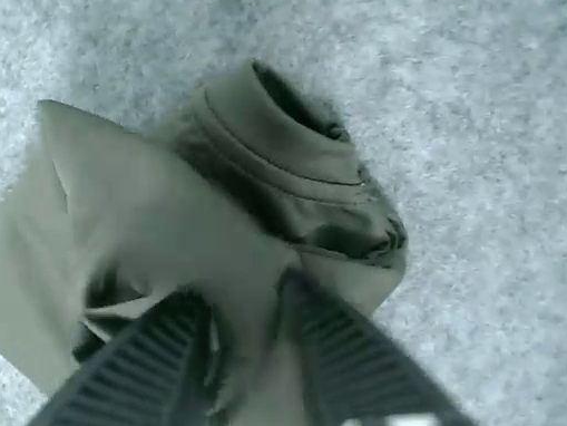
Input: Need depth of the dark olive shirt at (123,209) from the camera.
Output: 12.5cm
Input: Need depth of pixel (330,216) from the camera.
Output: 15.8cm
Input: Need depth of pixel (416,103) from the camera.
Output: 17.0cm
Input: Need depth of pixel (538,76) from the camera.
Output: 16.7cm
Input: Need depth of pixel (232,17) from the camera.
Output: 15.7cm
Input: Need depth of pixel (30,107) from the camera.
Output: 16.8cm
